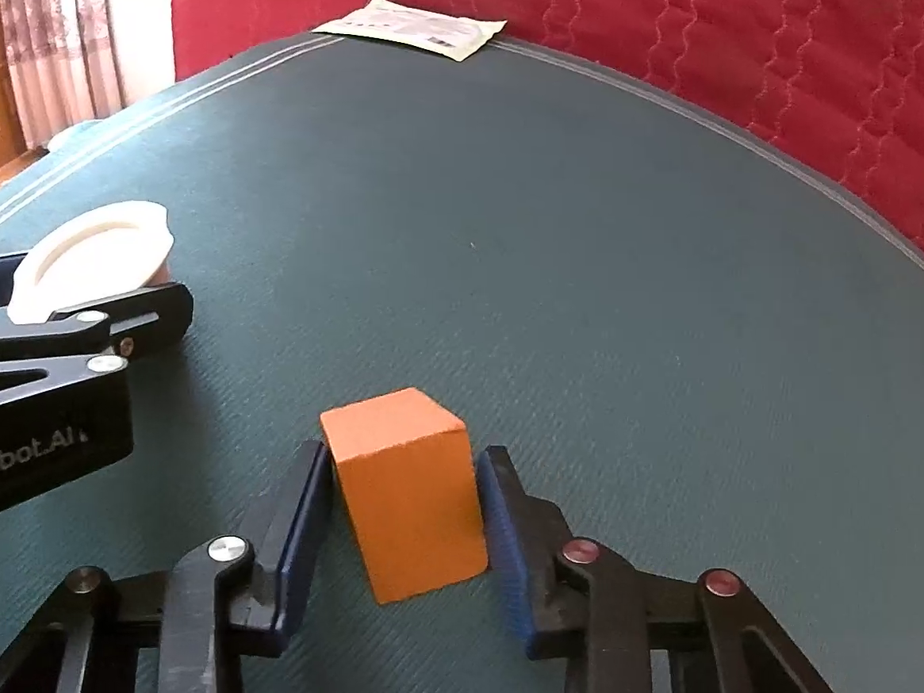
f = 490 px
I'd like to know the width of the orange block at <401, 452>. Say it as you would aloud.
One inch
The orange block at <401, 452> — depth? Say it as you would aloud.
Four inches
